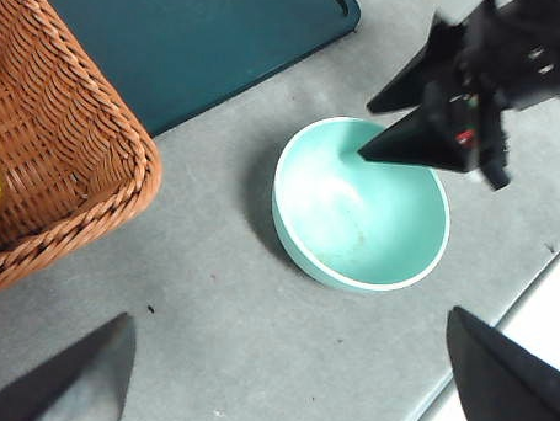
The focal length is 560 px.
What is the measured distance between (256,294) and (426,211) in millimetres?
129

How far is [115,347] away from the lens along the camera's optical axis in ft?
0.363

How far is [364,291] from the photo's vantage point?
1.110ft

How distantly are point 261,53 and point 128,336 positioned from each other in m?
0.359

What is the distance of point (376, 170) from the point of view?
0.408 m

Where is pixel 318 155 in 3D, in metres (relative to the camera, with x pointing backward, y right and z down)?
(-0.403, 0.028, -0.040)

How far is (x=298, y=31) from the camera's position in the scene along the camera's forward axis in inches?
18.39

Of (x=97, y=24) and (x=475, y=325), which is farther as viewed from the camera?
(x=97, y=24)

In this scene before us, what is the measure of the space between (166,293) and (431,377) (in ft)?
0.603

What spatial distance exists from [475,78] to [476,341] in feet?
0.812

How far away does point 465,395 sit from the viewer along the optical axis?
4.37 inches

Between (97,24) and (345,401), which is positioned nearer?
(345,401)

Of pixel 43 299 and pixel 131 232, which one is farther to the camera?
pixel 131 232

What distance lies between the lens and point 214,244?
0.370 meters

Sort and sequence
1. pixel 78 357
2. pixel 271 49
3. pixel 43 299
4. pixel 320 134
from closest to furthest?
pixel 78 357 → pixel 43 299 → pixel 320 134 → pixel 271 49

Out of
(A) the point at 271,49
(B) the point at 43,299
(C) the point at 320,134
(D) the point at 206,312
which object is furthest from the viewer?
(A) the point at 271,49

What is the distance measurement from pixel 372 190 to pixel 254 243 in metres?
0.101

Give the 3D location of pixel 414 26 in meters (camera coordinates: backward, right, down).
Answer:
(-0.519, 0.126, -0.173)

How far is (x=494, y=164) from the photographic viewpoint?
1.065ft

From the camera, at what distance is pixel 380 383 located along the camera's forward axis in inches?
14.38

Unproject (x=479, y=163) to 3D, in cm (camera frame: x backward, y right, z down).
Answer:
(-32.6, 11.7, -2.8)

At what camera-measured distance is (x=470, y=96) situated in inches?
12.56

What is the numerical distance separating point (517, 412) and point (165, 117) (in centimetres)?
33.9
